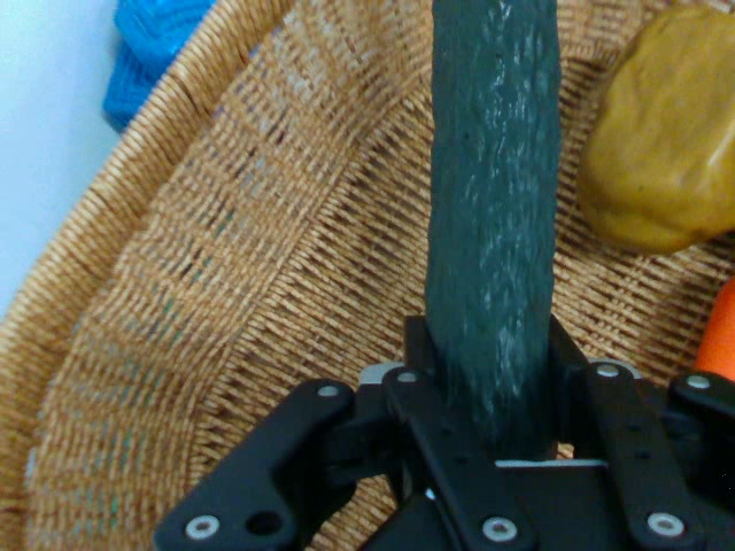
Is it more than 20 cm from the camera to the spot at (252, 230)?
yep
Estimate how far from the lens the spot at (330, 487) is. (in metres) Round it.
That's 0.14 m.
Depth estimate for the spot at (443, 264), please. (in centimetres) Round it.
Close to 17 cm.
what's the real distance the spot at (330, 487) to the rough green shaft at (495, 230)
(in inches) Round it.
About 3 in, straight-line.
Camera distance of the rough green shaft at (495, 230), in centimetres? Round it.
About 16 cm from the camera.
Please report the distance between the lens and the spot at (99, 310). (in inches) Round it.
About 9 in.
